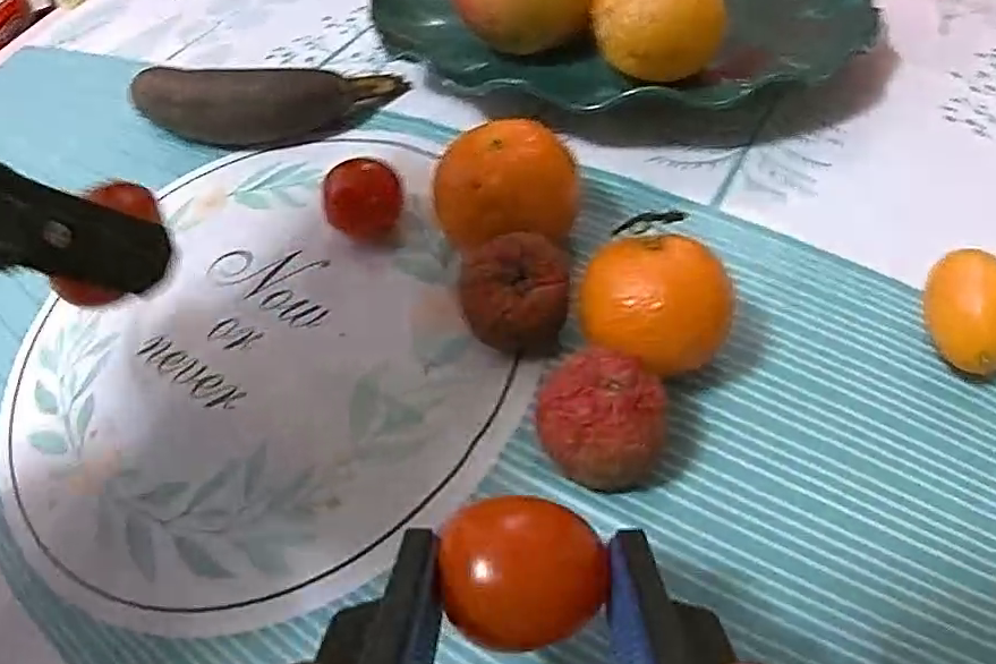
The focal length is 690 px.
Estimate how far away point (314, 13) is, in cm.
35.3
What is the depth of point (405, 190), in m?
0.240
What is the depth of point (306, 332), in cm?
20.6
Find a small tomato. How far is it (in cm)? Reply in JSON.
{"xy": [520, 569], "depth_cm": 10.5}
